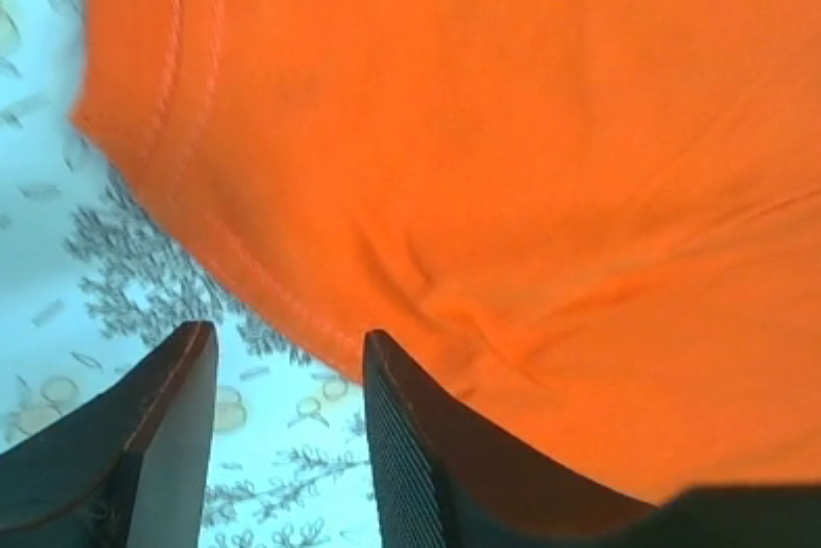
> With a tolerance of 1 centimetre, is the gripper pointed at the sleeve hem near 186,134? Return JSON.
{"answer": false}
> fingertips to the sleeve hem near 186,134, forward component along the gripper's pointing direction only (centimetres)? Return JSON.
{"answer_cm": 5}
